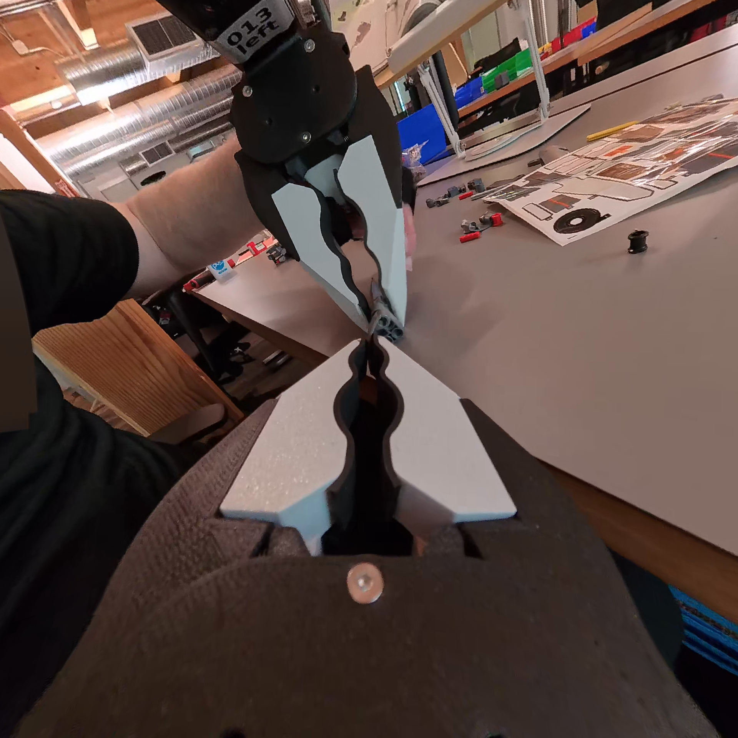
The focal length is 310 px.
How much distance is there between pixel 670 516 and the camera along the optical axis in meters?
0.070

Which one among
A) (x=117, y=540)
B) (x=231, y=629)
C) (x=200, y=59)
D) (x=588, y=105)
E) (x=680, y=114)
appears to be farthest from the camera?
(x=200, y=59)

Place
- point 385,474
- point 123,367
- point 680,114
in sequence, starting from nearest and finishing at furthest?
point 385,474, point 680,114, point 123,367

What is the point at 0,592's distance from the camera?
0.135m

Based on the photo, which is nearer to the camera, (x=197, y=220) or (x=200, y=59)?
(x=197, y=220)

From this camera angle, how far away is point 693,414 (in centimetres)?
8.4

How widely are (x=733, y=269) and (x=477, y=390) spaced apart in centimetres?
10.3

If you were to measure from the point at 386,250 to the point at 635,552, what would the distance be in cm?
15.8

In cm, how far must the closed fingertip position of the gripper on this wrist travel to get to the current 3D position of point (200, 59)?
576.6

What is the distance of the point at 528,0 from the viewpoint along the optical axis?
360 millimetres

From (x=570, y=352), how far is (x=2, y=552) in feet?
0.872

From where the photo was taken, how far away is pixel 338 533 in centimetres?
13.4

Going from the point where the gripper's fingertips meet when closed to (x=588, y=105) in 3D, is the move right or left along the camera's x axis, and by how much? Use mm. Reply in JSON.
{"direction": "right", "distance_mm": 304}

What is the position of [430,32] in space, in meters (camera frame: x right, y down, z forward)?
(0.080, -0.439, 0.404)

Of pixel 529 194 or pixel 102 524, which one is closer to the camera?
pixel 102 524

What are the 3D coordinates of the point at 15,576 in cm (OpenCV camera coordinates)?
(-16.2, 9.5, 14.2)

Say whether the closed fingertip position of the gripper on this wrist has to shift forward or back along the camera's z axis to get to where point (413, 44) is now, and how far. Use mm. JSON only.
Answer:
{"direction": "forward", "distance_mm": 270}

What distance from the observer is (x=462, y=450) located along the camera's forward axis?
78 mm

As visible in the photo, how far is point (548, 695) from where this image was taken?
0.128 feet

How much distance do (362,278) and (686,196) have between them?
0.219 m

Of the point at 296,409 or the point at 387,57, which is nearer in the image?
the point at 296,409

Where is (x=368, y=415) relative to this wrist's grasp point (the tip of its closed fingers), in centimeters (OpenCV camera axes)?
(-0.1, 4.4, 4.3)

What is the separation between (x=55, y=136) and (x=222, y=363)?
6.260 metres

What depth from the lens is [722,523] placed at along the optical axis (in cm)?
6.6

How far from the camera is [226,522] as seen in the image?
0.202 feet

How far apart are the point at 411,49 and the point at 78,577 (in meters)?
0.643

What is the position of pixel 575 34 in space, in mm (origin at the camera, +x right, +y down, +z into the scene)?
(1879, -3045, 2821)
